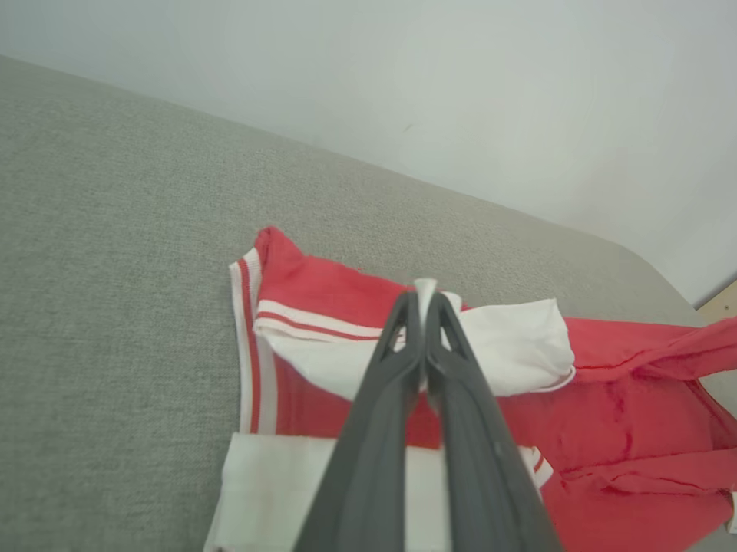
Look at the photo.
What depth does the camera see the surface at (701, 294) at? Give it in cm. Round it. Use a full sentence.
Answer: The surface at (701, 294) lies at roughly 107 cm from the camera.
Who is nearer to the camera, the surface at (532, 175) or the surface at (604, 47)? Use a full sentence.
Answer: Comparing the surface at (532, 175) and the surface at (604, 47), the smaller distance from the camera belongs to the surface at (604, 47).
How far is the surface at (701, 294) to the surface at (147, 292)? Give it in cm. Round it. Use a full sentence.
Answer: In the real scene, the surface at (701, 294) and the surface at (147, 292) are separated by 148 cm, point to point.
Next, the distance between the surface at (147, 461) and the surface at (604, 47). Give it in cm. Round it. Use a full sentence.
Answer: The surface at (147, 461) and the surface at (604, 47) sit about 73 cm from each other.
